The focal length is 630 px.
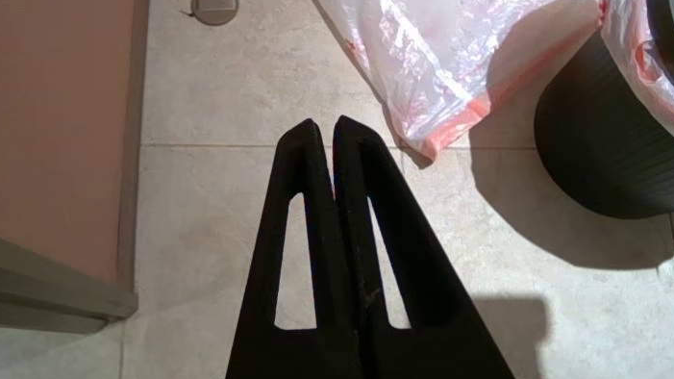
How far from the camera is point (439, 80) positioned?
76.0cm

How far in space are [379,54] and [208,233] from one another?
296 millimetres

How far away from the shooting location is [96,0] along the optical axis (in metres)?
0.504

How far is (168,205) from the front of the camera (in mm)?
698

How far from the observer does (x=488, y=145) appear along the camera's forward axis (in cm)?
76.6

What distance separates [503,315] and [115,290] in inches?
16.46

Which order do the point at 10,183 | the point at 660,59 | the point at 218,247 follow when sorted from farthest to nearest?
the point at 218,247 → the point at 660,59 → the point at 10,183

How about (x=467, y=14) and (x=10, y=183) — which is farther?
(x=467, y=14)

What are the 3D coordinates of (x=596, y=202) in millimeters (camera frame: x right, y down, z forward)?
(288, 14, 733)

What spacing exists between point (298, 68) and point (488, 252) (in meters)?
0.307

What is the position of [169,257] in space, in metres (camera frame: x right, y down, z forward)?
(-0.188, 0.075, 0.685)

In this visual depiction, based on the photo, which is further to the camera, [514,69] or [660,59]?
[514,69]

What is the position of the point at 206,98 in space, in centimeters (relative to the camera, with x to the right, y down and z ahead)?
(-15.7, -10.9, 73.1)

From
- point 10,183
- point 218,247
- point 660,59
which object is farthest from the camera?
point 218,247

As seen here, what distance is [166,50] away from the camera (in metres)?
0.741

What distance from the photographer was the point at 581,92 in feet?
2.146

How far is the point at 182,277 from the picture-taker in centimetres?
68.2

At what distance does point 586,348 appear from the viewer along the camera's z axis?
719 mm

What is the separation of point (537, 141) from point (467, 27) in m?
0.162

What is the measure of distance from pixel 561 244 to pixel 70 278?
1.801 ft

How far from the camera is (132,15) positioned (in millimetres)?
671

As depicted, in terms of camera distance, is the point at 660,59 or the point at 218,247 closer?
the point at 660,59

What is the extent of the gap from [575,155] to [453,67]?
0.574 feet
